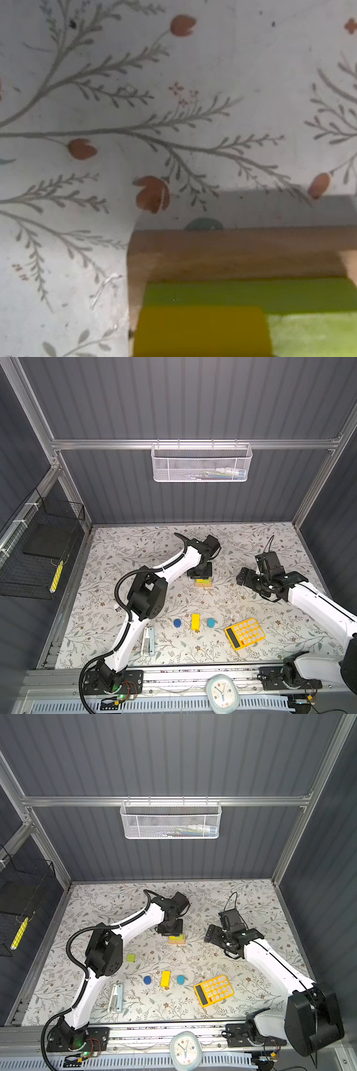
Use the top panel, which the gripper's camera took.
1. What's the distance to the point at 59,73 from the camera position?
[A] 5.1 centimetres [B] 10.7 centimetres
[B]
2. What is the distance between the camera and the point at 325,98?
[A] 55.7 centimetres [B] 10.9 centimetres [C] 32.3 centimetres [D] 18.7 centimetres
[B]
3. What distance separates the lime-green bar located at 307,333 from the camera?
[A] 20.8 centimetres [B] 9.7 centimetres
[B]
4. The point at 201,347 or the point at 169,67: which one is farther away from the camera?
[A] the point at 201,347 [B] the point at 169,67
[B]
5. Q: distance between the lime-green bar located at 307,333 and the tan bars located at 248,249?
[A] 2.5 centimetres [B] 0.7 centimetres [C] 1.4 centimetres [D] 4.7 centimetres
[A]
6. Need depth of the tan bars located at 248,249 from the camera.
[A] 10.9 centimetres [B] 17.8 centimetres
[A]
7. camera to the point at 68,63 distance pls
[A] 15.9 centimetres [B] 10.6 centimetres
[B]
